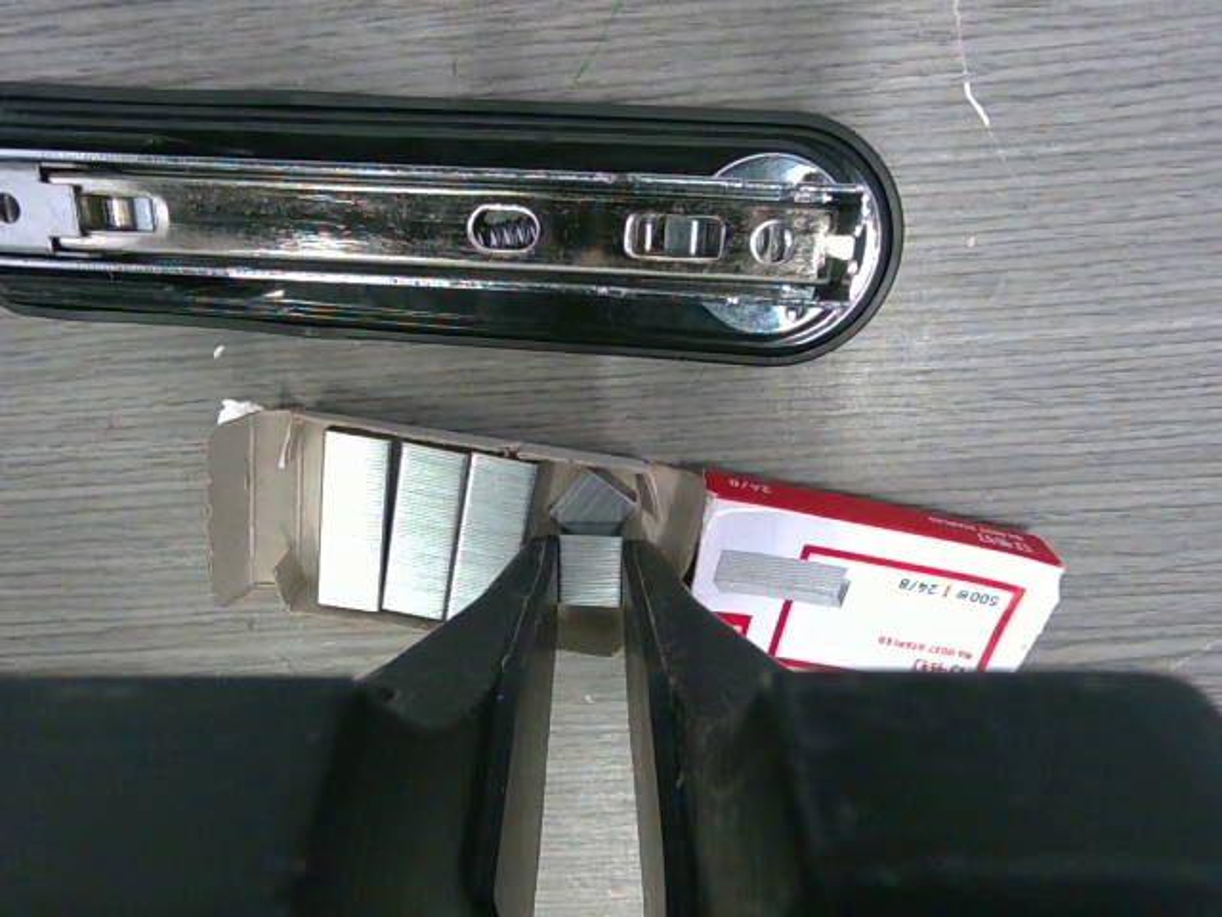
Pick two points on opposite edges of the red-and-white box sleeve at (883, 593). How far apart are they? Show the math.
Real span ≈ 6.8 cm
Endpoints: (697, 558), (1044, 624)
Span in pixels = √((1044 − 697)² + (624 − 558)²) = 353 px
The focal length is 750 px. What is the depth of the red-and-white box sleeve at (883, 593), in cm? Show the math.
Distance from the camera = focal length × real span / span in pixels = 750 × 6.8 / 353 = 14.4 cm
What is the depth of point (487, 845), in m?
0.063
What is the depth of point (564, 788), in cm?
17.2
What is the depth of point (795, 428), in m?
0.142
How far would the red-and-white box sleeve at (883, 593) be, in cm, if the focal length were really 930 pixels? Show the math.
Distance from the camera = focal length × real span / span in pixels = 930 × 6.8 / 353 = 17.9 cm
